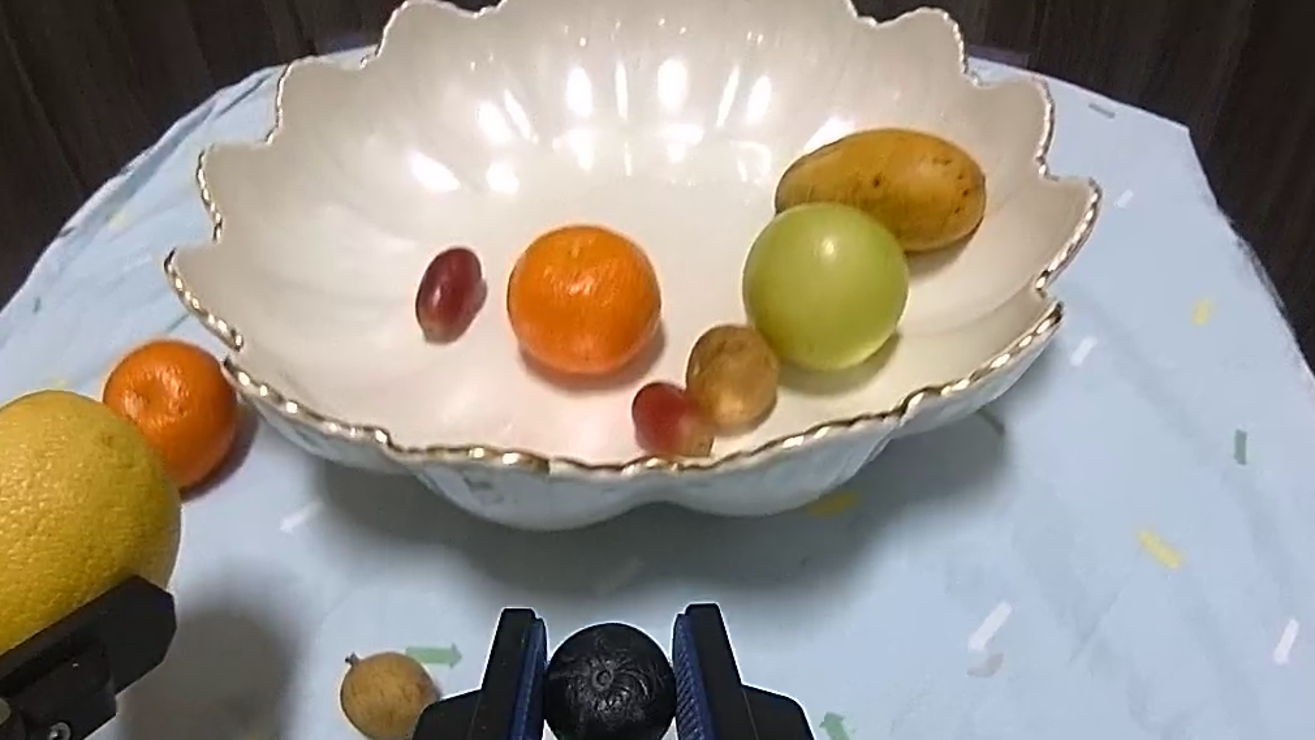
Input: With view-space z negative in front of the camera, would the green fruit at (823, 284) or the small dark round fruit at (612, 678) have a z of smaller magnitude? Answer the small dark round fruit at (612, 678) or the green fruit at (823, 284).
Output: the small dark round fruit
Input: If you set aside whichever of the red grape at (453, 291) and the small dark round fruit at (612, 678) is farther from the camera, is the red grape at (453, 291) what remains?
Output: no
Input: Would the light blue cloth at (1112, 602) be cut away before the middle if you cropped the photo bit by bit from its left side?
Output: no
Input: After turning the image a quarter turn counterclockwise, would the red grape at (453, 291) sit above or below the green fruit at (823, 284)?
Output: below
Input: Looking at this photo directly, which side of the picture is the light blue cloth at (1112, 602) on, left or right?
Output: right
